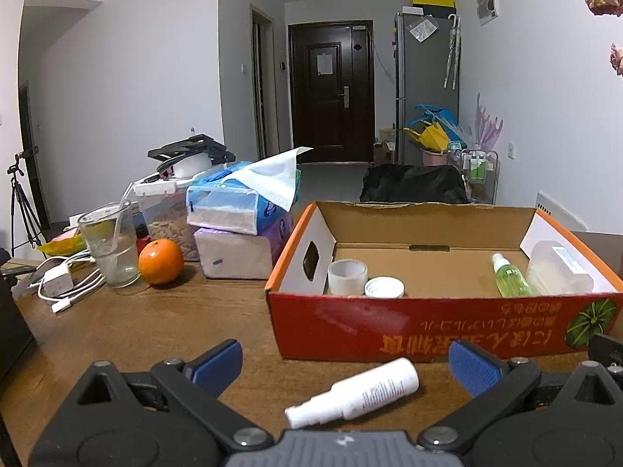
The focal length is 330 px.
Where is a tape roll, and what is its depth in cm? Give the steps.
Pixel: (346, 276)
Endpoints: (328, 277), (368, 277)
Size in pixels = 368 - 328 = 40 px
Physical size ≈ 4.4 cm
Distance = focal length * physical size / size in pixels = 330 * 4.4 / 40 = 36.3 cm
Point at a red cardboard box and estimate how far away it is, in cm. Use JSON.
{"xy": [436, 324], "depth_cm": 24.3}
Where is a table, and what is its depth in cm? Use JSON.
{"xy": [131, 320], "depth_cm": 32.2}
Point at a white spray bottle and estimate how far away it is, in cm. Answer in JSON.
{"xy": [355, 394], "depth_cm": 21.1}
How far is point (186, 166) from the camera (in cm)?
40.7
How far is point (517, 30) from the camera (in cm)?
125.7
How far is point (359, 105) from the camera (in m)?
4.199
